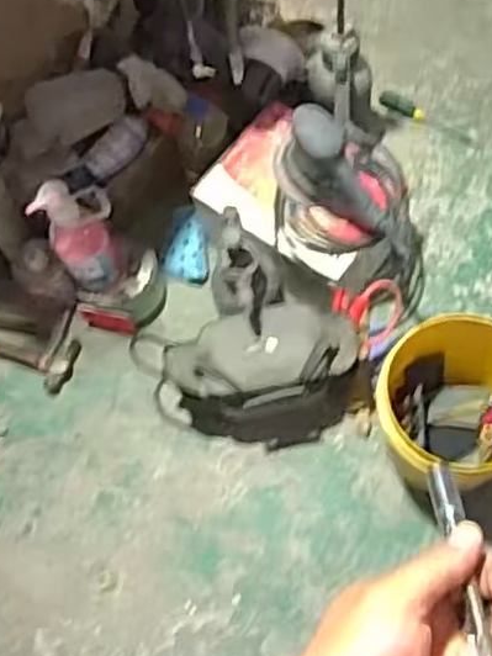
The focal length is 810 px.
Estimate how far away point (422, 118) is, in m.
1.733
